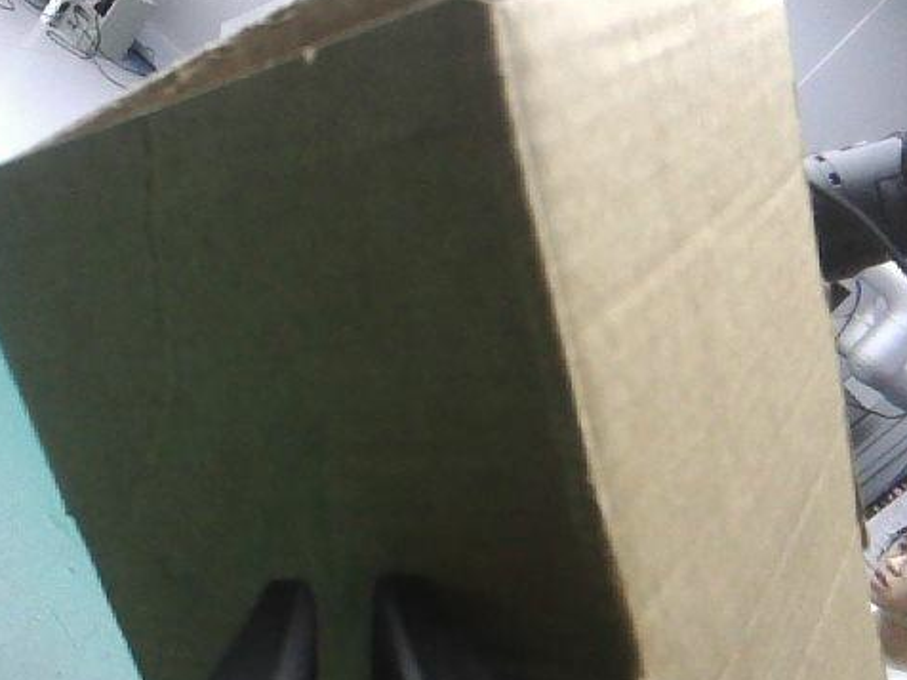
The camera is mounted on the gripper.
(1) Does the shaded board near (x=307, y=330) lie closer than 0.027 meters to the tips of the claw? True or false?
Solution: False
